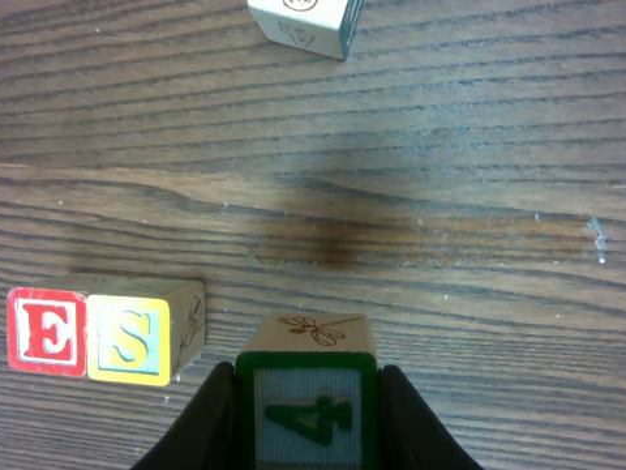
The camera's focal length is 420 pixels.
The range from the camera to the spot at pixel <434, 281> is 16cm.
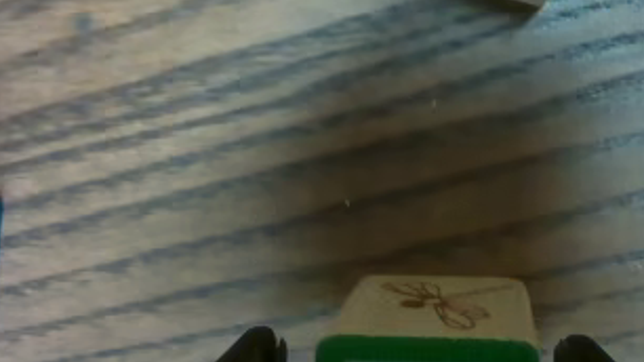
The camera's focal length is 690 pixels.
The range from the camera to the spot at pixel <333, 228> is 12cm.
